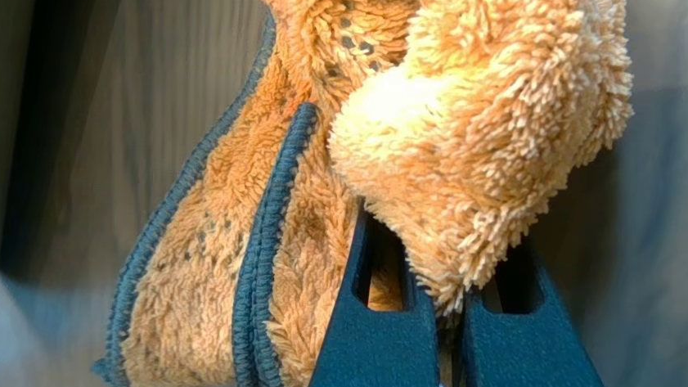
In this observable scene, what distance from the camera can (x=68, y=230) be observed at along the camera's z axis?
1.184 feet

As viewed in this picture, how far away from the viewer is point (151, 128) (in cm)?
28.4

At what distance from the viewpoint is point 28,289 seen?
0.416 meters

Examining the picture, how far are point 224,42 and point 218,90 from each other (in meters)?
0.022

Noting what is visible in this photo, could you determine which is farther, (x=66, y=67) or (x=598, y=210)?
(x=66, y=67)

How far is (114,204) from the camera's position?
1.054 feet

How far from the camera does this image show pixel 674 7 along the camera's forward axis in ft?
0.408

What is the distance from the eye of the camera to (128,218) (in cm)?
31.5

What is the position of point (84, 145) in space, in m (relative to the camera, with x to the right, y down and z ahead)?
(-0.155, -0.029, 0.328)

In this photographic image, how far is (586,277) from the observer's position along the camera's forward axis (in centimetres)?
15.6

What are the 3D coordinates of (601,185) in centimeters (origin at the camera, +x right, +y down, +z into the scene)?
(7.6, -0.2, 15.0)

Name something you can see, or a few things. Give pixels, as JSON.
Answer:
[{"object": "cloth", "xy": [478, 74]}]

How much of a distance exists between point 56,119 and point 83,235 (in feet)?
0.244

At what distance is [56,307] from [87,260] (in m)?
0.067

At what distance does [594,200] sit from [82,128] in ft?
0.956

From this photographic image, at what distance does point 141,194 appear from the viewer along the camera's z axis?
30.1cm
